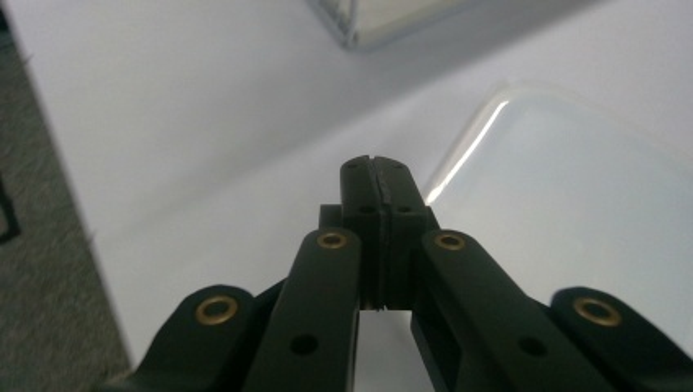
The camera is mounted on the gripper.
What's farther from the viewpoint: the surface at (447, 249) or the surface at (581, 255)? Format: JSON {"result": "surface at (581, 255)"}
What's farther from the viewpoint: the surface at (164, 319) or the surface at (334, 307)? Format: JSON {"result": "surface at (164, 319)"}
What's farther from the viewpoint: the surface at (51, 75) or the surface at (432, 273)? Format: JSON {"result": "surface at (51, 75)"}
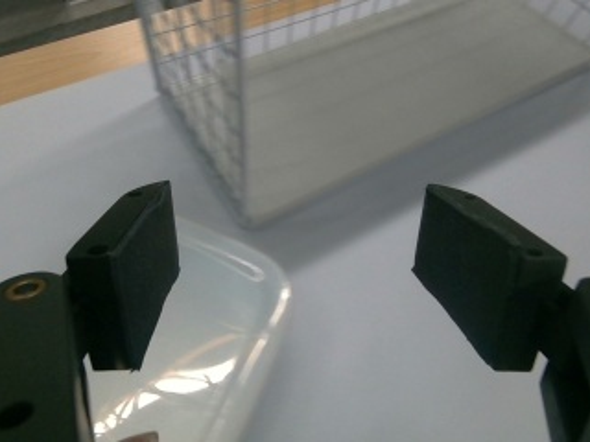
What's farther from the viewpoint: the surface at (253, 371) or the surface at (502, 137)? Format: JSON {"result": "surface at (502, 137)"}
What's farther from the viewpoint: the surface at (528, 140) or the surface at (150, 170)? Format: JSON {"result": "surface at (528, 140)"}
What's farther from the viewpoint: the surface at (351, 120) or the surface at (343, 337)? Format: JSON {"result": "surface at (351, 120)"}
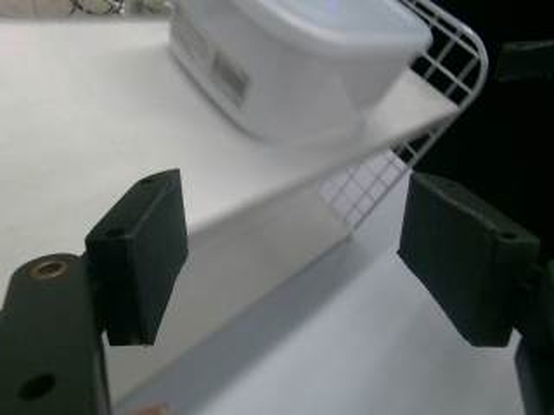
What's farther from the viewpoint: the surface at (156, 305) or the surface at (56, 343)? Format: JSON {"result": "surface at (156, 305)"}
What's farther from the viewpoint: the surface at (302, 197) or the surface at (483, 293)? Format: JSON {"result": "surface at (302, 197)"}
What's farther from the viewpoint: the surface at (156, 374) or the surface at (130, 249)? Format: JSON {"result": "surface at (156, 374)"}
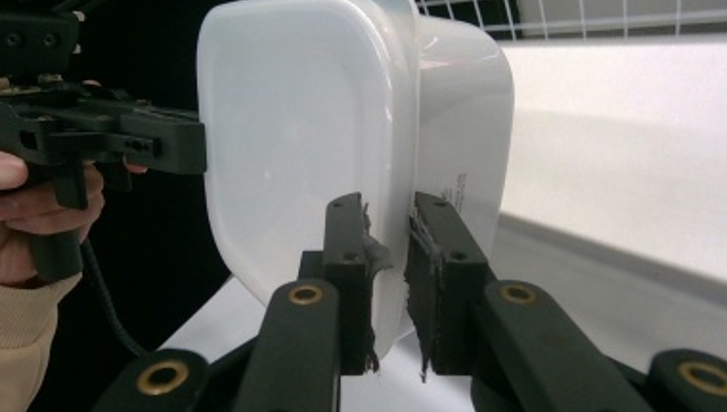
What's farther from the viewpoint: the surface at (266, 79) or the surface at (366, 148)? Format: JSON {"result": "surface at (266, 79)"}
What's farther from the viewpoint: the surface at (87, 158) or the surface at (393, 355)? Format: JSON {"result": "surface at (393, 355)"}
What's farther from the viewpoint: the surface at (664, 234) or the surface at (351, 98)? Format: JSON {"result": "surface at (664, 234)"}
